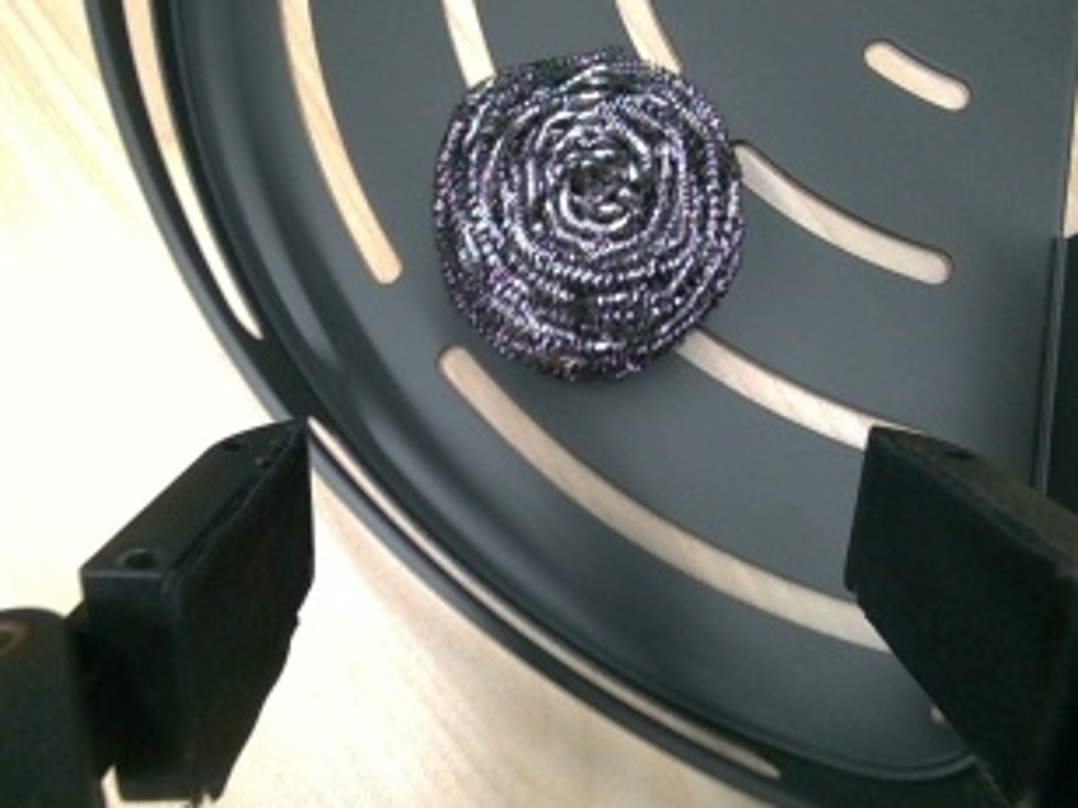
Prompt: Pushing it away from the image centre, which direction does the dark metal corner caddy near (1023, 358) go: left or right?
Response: right

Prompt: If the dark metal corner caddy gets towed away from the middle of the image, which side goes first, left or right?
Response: right

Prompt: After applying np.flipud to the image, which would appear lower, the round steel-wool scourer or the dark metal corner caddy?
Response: the round steel-wool scourer

